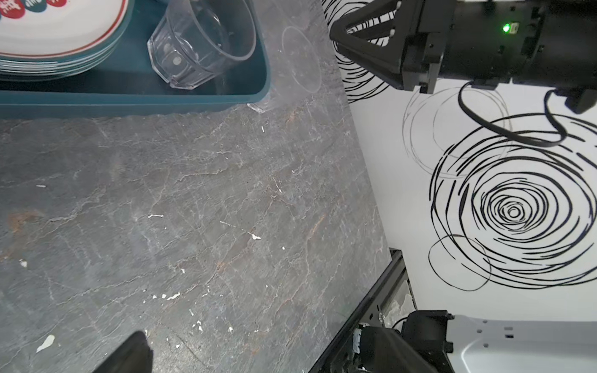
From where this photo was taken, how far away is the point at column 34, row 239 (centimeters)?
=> 18.3 cm.
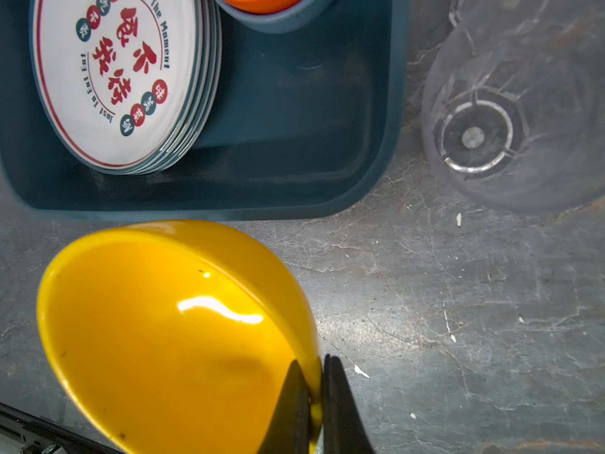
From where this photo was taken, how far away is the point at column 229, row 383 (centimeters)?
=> 13.1 cm.
